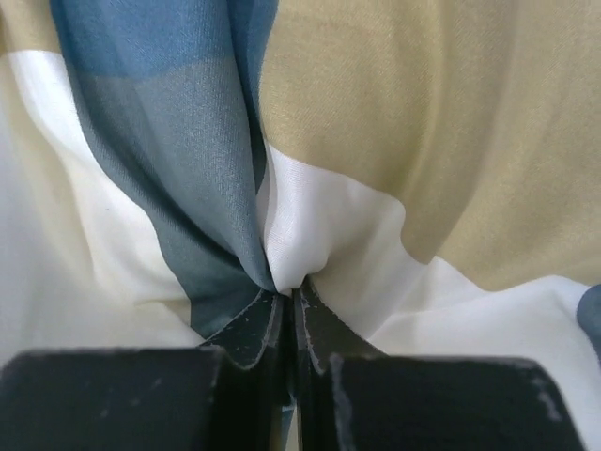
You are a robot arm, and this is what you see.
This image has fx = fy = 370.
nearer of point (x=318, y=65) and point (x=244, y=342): Point (x=244, y=342)
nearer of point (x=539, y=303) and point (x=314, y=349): Point (x=314, y=349)
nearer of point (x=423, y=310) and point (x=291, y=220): Point (x=291, y=220)
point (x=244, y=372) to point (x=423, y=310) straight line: 5.7 in
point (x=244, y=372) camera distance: 1.7 in
